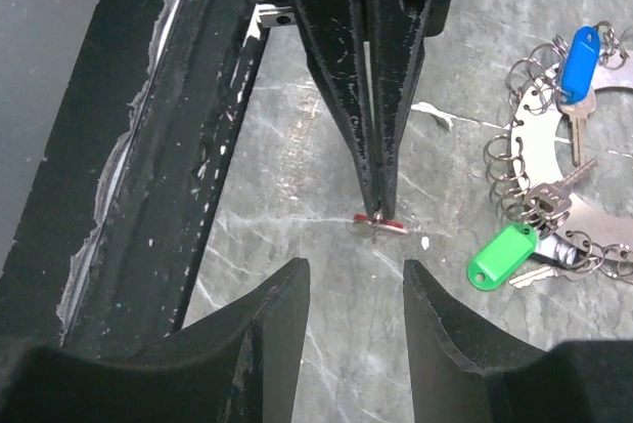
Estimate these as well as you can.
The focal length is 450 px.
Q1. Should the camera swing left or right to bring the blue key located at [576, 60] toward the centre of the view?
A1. right

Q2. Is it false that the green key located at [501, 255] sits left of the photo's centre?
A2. yes

